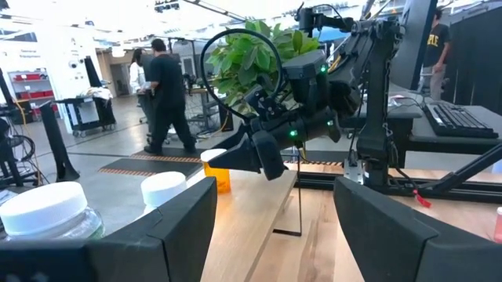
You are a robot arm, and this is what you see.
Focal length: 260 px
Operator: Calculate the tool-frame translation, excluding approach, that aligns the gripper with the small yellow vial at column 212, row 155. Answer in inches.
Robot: Go 3.0 inches left and 3.9 inches down.
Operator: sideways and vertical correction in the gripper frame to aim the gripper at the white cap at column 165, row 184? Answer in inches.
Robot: Shift 3.8 inches left and 2.6 inches down.
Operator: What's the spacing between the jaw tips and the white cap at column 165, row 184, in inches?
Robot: Around 6.7 inches, I'd say.
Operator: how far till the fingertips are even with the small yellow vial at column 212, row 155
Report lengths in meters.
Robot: 0.275 meters along the approach axis.
